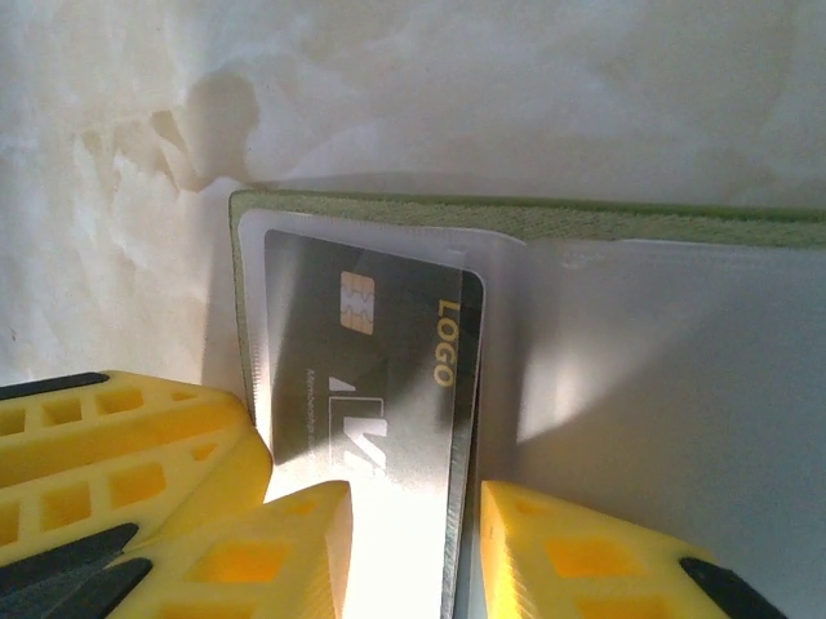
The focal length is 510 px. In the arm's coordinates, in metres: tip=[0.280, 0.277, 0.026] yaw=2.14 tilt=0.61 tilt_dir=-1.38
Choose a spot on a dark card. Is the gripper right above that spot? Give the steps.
Dark card: at (374, 348)
Spot straight below the gripper: (428, 495)
Gap right in the picture ≈ -0.011 m
Gap up in the picture ≈ 0.028 m
Picture right, in the arm's axes = (cos(yaw), sin(yaw)) = (cos(2.14), sin(2.14)) = (-0.539, 0.842)
Picture up, in the arm's axes = (-sin(yaw), cos(yaw)) = (-0.842, -0.539)
Move = gap right × picture right + gap up × picture up = -0.011 × (-0.539, 0.842) + 0.028 × (-0.842, -0.539) = (-0.018, -0.024) m
Target = tip + move = (0.280, 0.277) + (-0.018, -0.024) = (0.262, 0.253) m
Length of the move = √((-0.018)² + (-0.024)²) = 0.030 m
Lined up (within 0.02 m)? 0.030 ≥ 0.02, so no
